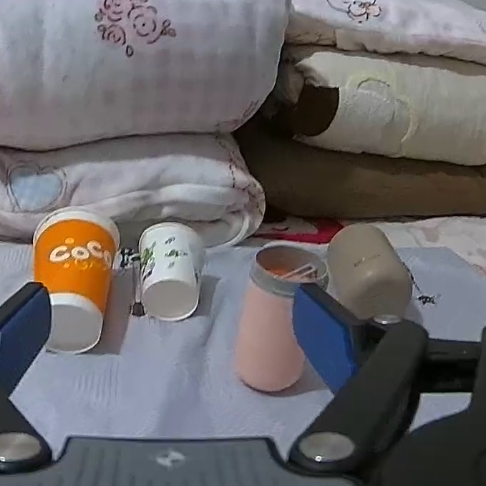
Would the orange paper cup be in the half of this photo touching the neighbouring image if the neighbour went on the left?
Answer: yes
To centre the orange paper cup by trimming the frame, which side should I trim, right or left?
Answer: right
